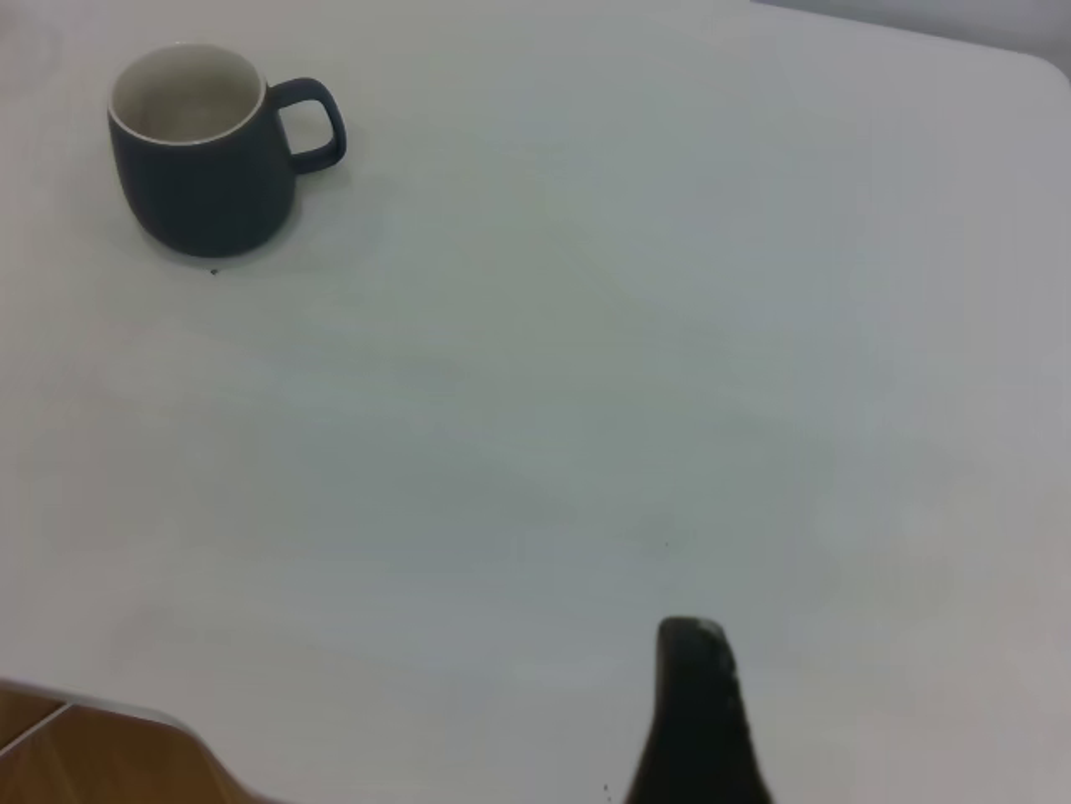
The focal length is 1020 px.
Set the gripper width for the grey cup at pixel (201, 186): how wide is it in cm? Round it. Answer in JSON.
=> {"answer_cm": 13}
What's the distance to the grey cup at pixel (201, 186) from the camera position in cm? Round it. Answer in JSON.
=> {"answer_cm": 54}
